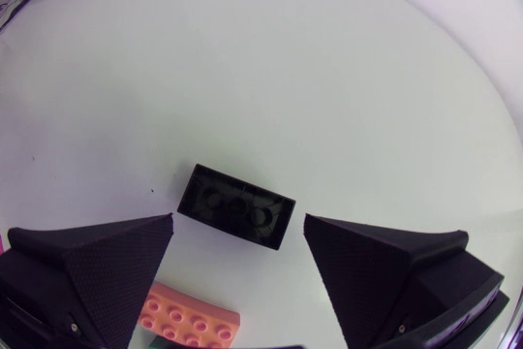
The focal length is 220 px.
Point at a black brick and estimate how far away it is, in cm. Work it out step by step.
Location: (235, 206)
Edge pixels: (186, 188), (287, 226)
Span in the image = sqrt((287 - 186)^2 + (226 - 188)^2) = 108 px
Physical span ≈ 6.4 cm
Depth = focal length * physical span / span in the image = 220 * 6.4 / 108 = 13.0 cm
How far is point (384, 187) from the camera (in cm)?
15.1
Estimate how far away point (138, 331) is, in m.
0.121
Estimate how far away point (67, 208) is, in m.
0.142
